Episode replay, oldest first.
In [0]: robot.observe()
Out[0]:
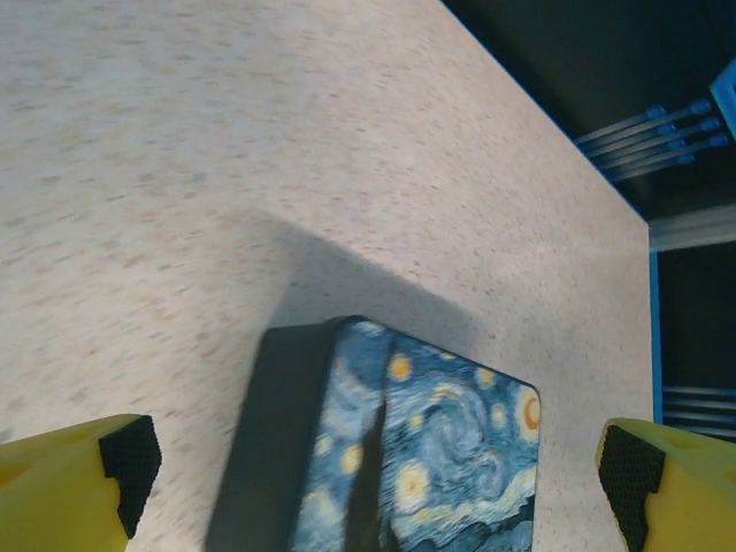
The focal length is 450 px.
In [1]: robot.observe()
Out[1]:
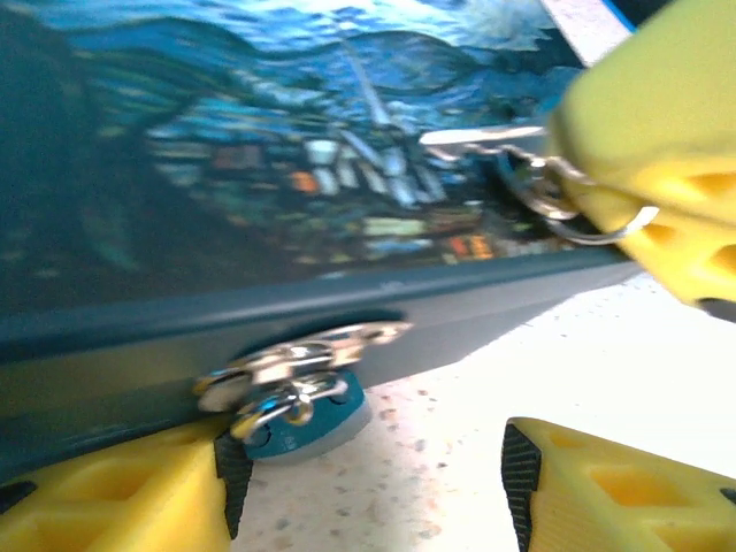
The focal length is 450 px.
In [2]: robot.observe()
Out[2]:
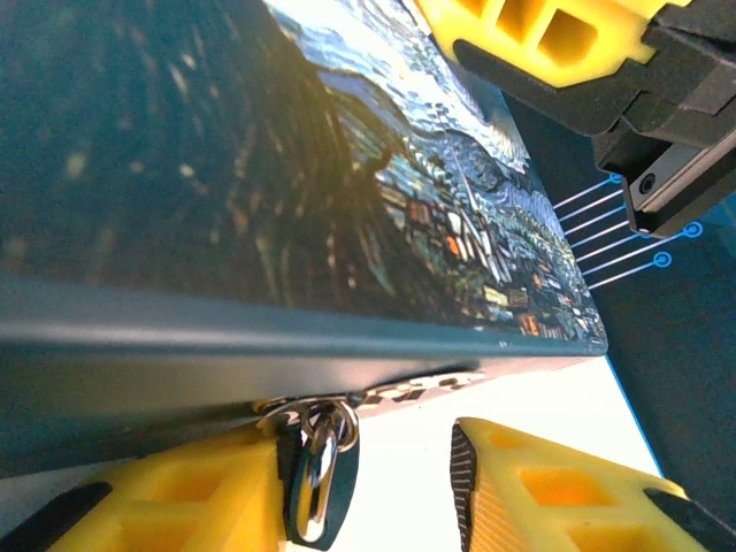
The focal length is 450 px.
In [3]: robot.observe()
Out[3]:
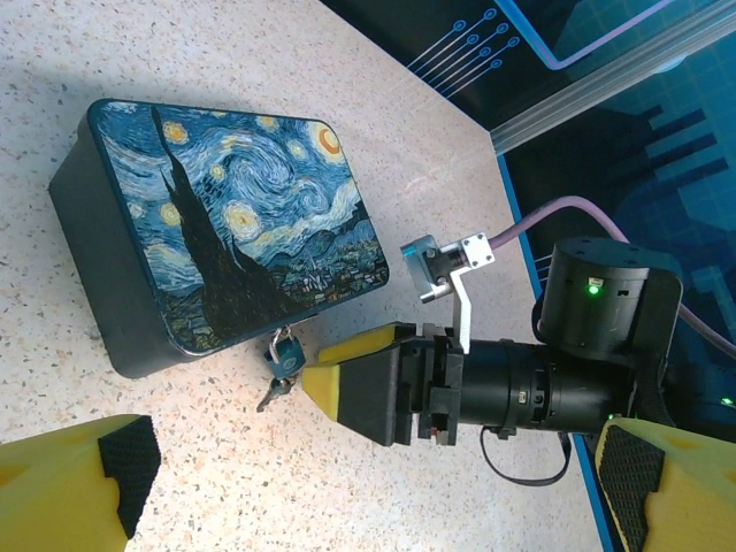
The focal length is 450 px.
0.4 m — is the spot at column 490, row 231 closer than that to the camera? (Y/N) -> N.
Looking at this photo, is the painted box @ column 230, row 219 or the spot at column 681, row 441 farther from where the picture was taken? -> The painted box @ column 230, row 219.
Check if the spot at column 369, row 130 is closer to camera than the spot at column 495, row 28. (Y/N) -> Y.
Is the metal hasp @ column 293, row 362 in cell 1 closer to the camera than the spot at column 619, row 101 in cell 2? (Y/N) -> Y.
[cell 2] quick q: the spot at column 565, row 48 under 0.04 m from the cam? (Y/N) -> N.
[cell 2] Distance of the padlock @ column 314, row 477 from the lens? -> 0.074 m.
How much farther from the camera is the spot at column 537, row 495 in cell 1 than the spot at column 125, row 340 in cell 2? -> 0.036 m.
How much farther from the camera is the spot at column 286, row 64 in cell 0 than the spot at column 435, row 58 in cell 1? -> 0.210 m.
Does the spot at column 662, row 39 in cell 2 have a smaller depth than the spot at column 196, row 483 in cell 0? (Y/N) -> Y.
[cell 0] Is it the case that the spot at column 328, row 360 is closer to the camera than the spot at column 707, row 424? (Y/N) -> Y.
